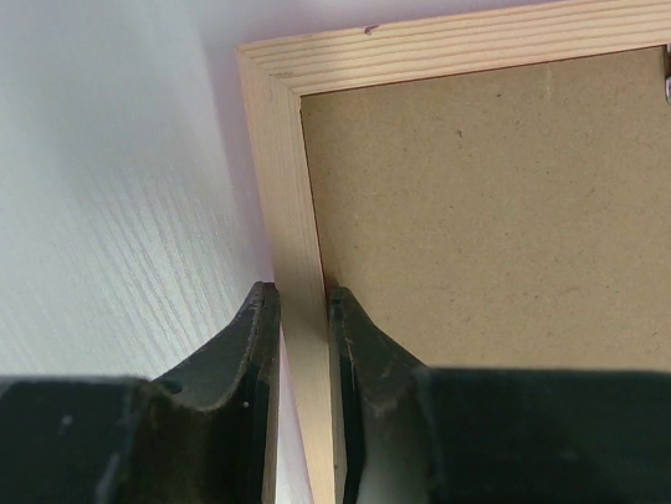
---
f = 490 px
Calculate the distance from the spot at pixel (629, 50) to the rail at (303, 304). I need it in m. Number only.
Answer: 0.116
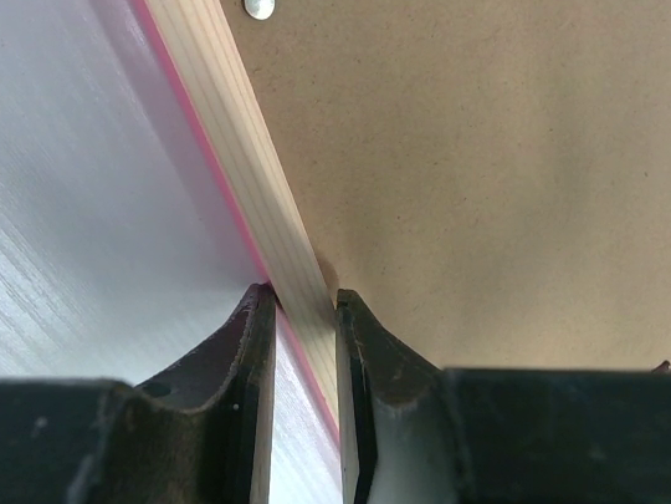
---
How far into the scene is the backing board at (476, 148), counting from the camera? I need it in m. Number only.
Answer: 0.162
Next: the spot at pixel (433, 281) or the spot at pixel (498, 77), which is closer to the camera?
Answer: spot at pixel (498, 77)
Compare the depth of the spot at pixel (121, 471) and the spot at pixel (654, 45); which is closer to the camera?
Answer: spot at pixel (121, 471)
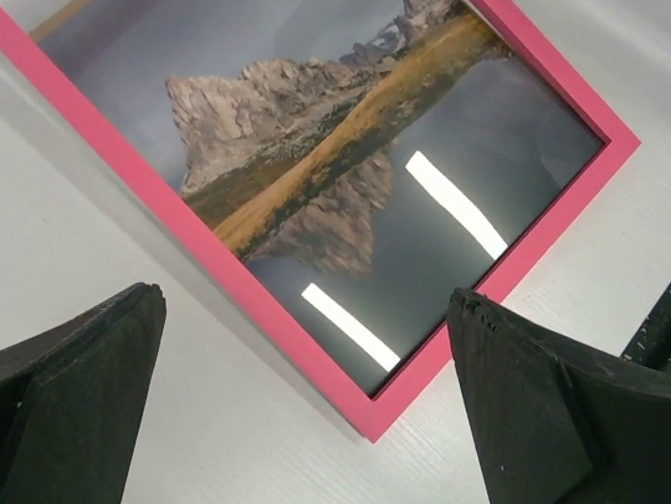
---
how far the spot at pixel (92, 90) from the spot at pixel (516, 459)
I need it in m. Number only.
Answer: 0.425
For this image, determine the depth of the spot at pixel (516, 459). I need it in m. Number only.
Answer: 0.104
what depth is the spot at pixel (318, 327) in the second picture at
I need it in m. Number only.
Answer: 0.160
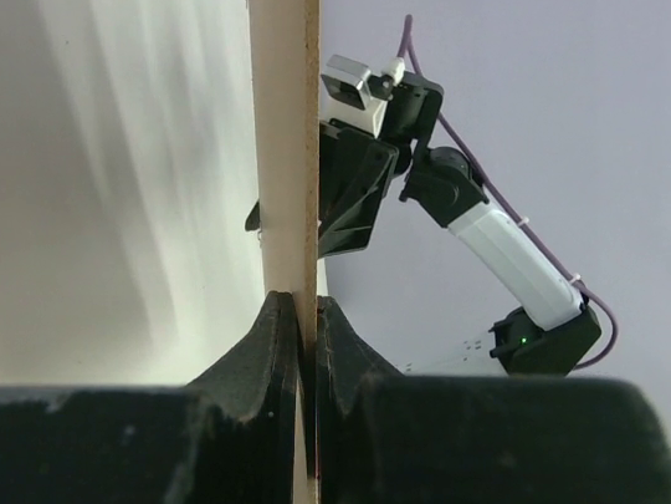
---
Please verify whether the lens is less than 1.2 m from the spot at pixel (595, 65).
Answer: Yes
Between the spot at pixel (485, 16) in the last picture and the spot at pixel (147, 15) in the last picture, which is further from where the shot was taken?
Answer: spot at pixel (485, 16) in the last picture
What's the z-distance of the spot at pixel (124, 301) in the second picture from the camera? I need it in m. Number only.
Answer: 0.132
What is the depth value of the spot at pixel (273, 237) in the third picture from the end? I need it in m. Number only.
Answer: 0.137
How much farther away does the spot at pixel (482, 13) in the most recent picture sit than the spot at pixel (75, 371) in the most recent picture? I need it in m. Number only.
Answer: 0.473
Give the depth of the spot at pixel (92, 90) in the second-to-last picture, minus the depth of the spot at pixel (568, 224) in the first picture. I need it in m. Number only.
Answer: 0.247
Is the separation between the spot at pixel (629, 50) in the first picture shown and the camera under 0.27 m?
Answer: Yes
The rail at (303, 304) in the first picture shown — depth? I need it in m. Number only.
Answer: 0.146
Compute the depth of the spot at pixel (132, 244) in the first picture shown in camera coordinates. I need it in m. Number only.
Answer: 0.151
